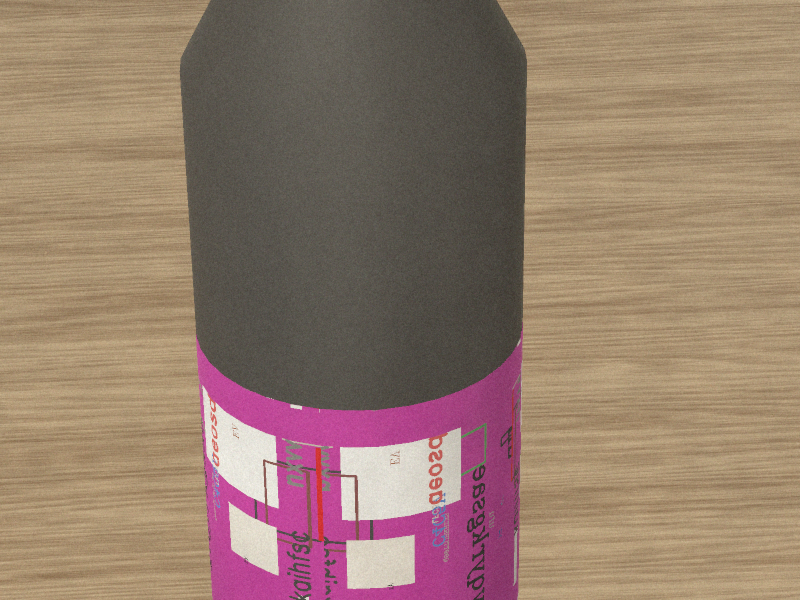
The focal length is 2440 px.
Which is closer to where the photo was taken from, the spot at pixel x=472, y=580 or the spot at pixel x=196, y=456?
The spot at pixel x=472, y=580.
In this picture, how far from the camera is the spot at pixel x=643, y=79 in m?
3.112 m.
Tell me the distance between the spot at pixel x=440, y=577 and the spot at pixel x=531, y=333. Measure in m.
1.933 m.
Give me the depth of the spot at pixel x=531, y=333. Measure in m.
2.583 m.
